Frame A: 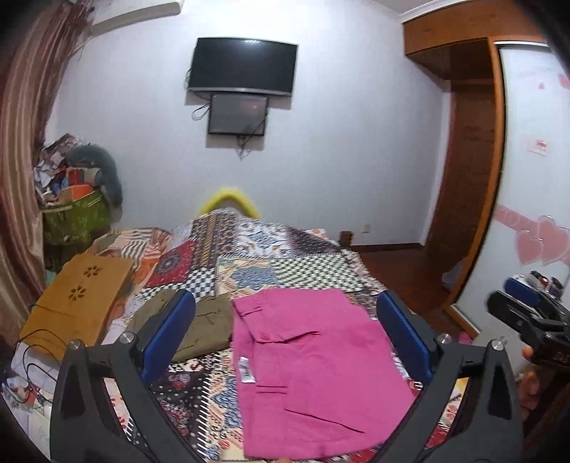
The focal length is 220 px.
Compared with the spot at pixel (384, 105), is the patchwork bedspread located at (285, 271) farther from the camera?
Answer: no
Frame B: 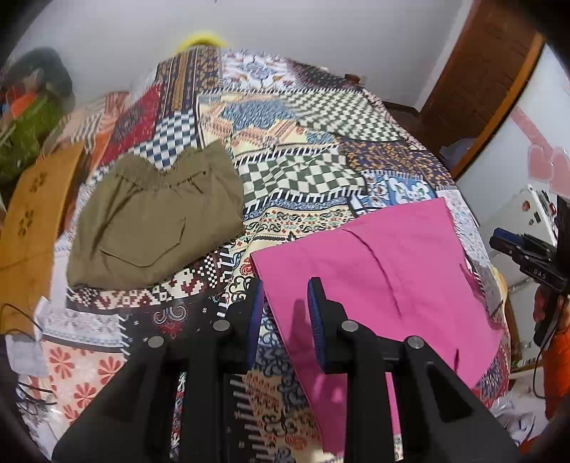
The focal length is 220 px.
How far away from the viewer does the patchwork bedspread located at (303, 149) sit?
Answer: The z-distance from the camera to the patchwork bedspread located at (303, 149) is 0.32 m.
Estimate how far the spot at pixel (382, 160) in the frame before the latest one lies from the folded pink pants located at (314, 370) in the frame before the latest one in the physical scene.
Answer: Going straight from the folded pink pants located at (314, 370) in the frame before the latest one to the spot at pixel (382, 160) in the frame before the latest one covers 1.85 m.
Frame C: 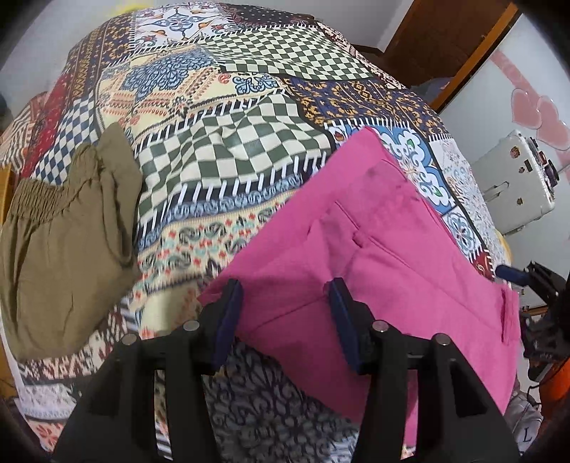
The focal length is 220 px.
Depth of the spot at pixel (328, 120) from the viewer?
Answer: The camera's distance to the spot at pixel (328, 120) comes out to 0.20 m.
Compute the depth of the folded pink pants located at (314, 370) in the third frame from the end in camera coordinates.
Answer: Seen from the camera, the folded pink pants located at (314, 370) in the third frame from the end lies at a depth of 0.31 m.
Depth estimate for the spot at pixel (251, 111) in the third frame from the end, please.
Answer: The distance from the camera to the spot at pixel (251, 111) in the third frame from the end is 1.30 m.
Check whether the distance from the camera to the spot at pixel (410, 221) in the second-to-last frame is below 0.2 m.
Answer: no
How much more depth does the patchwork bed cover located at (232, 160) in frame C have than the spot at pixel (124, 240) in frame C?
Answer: The patchwork bed cover located at (232, 160) in frame C is more remote from the camera than the spot at pixel (124, 240) in frame C by 0.05 m.
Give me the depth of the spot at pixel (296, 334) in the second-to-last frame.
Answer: Seen from the camera, the spot at pixel (296, 334) in the second-to-last frame lies at a depth of 0.14 m.
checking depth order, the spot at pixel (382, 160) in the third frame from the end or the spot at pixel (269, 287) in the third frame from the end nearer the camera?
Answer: In the depth comparison of the spot at pixel (382, 160) in the third frame from the end and the spot at pixel (269, 287) in the third frame from the end, the closer one is the spot at pixel (269, 287) in the third frame from the end.
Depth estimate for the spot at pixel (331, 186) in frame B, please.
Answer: The spot at pixel (331, 186) in frame B is at a depth of 0.28 m.
